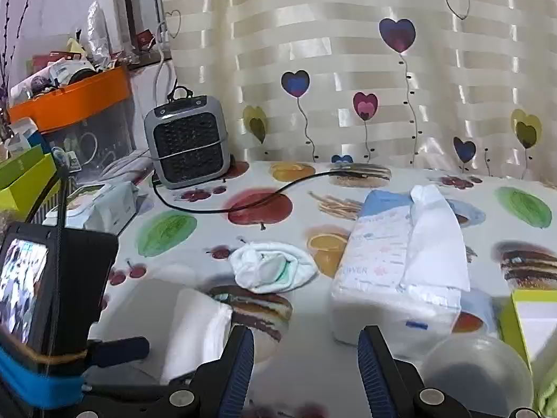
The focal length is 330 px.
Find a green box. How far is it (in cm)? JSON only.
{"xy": [31, 178], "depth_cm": 42.7}
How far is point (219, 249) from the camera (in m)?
0.349
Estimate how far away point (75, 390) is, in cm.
10.2
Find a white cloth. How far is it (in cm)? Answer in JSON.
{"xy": [265, 267], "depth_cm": 26.4}
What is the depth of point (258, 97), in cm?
51.6
